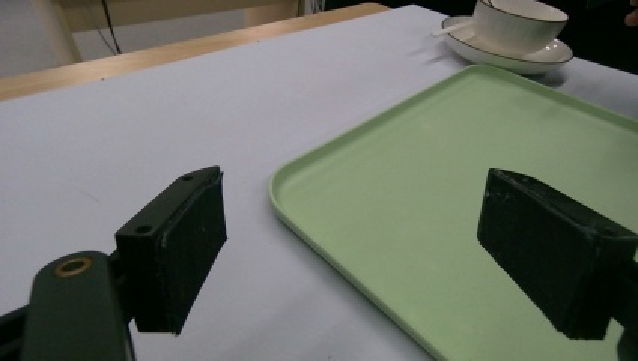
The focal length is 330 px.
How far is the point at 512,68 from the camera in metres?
0.418

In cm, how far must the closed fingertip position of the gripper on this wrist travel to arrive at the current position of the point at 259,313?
10.6

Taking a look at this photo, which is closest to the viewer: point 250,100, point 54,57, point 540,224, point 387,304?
point 540,224

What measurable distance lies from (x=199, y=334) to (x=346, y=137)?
18.9 cm

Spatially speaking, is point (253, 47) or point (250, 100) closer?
point (250, 100)

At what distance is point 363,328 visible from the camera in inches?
6.98

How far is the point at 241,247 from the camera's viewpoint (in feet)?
0.680

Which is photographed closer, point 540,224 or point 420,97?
point 540,224

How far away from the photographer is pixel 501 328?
182 mm

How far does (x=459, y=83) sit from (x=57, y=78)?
0.469 metres

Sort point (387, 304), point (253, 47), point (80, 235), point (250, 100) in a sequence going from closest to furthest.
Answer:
point (387, 304)
point (80, 235)
point (250, 100)
point (253, 47)

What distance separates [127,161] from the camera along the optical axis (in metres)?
0.253

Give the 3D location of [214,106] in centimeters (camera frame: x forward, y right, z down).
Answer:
(32.0, -10.3, -7.4)

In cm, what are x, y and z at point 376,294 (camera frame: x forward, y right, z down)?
(18.1, 3.2, 6.3)

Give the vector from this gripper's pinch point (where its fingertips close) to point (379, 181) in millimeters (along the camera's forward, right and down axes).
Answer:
(148, 39, -2)

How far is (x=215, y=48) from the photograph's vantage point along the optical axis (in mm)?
464

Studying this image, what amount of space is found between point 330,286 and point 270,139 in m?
0.148

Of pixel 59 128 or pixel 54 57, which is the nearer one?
pixel 59 128

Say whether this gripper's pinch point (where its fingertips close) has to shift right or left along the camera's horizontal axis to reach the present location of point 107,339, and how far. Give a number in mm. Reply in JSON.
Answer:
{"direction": "left", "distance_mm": 40}

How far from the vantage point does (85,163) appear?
0.247 meters

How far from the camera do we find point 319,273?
19.9 centimetres

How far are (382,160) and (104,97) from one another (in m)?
0.272

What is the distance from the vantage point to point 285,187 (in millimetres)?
243

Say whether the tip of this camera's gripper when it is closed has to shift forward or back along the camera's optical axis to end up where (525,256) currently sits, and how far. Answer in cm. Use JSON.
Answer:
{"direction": "back", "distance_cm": 2.9}

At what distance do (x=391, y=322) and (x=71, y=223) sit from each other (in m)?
0.207

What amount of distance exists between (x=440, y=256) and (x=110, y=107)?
0.311 metres

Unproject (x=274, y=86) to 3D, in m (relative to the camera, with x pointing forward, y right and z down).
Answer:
(0.359, -0.049, -0.104)
